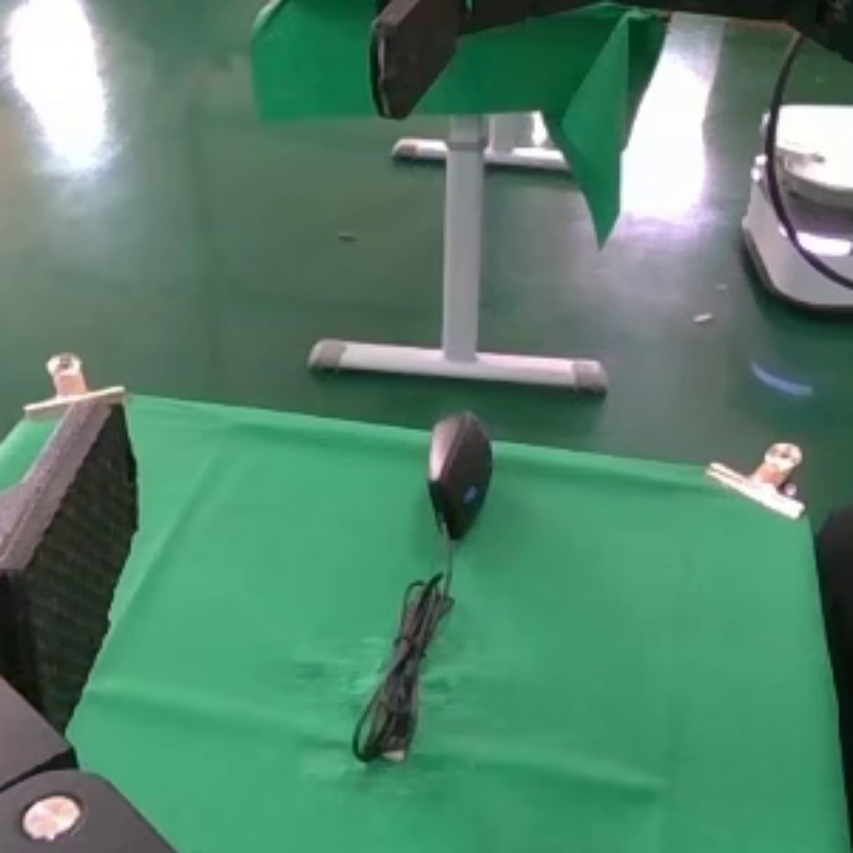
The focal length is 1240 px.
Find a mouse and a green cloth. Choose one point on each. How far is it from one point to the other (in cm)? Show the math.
Mouse: pixel (456, 447), depth: about 84.5 cm
Green cloth: pixel (615, 797), depth: about 67.4 cm
Gap across the image: about 20.1 cm
Depth gap = 84.5 - 67.4 = 17.1 cm
Total distance = sqrt(gap across the image^2 + depth gap^2) = sqrt(20.1^2 + 17.1^2) = 26.4 cm
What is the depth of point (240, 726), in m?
0.701
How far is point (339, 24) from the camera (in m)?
1.722
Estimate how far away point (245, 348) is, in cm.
227.5
